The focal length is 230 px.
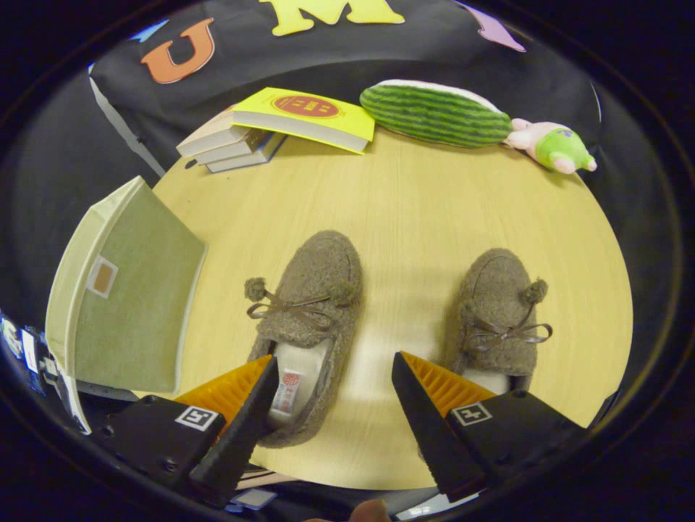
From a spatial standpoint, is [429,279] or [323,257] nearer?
[323,257]

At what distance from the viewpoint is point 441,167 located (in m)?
0.35

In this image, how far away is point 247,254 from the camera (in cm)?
30.1

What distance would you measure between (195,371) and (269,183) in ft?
1.22

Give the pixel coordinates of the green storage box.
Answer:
(129,290)

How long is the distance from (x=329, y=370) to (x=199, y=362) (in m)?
0.18

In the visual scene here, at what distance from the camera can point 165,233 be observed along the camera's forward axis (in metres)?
0.23

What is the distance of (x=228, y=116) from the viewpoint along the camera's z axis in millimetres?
384

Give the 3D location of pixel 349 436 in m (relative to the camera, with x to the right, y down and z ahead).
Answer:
(0.006, 0.189, 0.158)

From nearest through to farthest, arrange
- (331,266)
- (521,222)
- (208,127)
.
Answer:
(331,266)
(521,222)
(208,127)

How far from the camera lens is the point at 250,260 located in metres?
0.29

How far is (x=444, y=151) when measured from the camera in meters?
0.38

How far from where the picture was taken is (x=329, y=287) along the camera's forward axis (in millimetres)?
181

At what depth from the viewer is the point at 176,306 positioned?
0.24 m

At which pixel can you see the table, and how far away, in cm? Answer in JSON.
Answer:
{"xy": [411, 203], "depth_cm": 30.9}

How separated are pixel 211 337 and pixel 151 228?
0.562 feet

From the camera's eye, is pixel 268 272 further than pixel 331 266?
Yes

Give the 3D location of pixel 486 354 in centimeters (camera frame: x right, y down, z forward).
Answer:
(10.0, 7.5, 13.0)

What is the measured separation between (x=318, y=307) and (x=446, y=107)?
41.2cm
